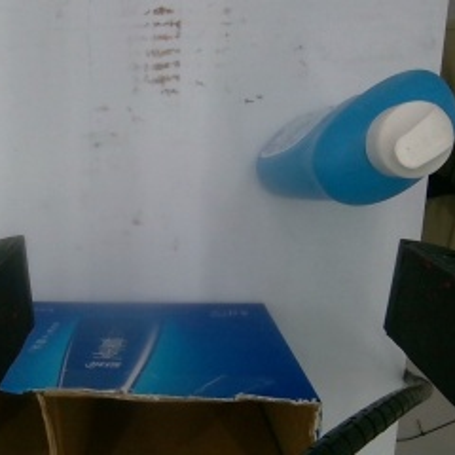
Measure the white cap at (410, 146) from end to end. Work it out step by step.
Physical span ≈ 3.1 cm
Opposite edges: (410, 103), (410, 177)
Span in pixels = 177 - 103 = 74 px
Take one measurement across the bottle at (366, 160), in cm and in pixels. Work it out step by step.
Physical span ≈ 5.3 cm
Opposite edges: (341, 103), (384, 200)
Span in pixels = √((384 - 341)² + (200 - 103)²) = 106 px
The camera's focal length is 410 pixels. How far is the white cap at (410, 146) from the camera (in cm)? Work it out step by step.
Depth = focal length × physical span / span in pixels = 410 × 3.1 / 74 = 17.2 cm
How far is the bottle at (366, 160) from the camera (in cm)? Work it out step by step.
Depth = focal length × physical span / span in pixels = 410 × 5.3 / 106 = 20.5 cm
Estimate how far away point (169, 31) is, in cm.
35.7
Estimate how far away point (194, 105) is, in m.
0.366
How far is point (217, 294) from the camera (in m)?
0.389
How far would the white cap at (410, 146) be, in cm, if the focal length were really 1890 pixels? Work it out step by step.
Depth = focal length × physical span / span in pixels = 1890 × 3.1 / 74 = 79.2 cm
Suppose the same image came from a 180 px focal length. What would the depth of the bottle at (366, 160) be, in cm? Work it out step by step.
Depth = focal length × physical span / span in pixels = 180 × 5.3 / 106 = 9.0 cm
